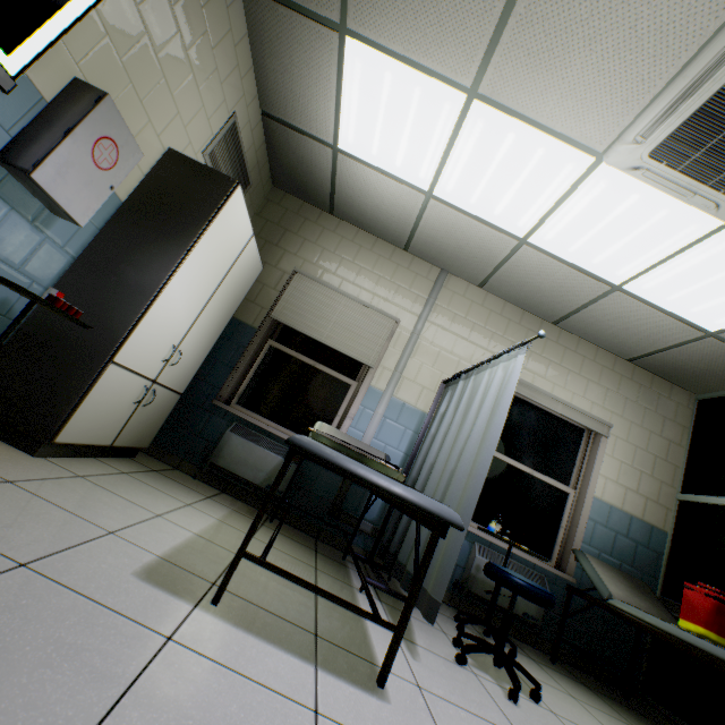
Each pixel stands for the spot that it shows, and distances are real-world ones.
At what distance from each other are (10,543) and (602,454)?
4.80 m

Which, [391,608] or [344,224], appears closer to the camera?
[391,608]

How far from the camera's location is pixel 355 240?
4387 mm

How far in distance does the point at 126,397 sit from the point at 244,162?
8.26 feet

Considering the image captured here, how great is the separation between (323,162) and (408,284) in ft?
5.21

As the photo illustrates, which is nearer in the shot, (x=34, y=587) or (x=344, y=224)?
(x=34, y=587)

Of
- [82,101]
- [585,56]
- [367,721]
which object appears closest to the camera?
[367,721]

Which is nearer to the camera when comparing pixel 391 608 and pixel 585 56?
pixel 585 56

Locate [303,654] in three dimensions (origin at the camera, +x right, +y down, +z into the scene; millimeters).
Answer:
(-227, 1113, 1383)

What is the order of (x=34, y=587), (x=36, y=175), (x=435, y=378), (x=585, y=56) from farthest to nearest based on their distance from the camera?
(x=435, y=378) > (x=585, y=56) > (x=36, y=175) > (x=34, y=587)

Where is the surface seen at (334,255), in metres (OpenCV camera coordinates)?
(-0.33, -1.27, 4.30)

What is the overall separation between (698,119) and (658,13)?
61 centimetres

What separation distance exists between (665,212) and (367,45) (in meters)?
2.45

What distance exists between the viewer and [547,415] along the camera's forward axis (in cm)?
430

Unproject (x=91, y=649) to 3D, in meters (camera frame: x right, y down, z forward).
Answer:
(-0.69, 0.73, 0.92)

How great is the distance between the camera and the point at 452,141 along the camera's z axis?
2893 mm

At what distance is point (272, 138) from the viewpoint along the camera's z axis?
147 inches

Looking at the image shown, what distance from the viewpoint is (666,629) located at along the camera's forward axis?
2.48 metres

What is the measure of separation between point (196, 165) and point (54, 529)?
236 cm

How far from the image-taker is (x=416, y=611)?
8.92 ft

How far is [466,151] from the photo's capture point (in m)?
2.90

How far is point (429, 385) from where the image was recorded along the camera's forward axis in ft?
13.2

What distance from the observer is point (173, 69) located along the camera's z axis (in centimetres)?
236
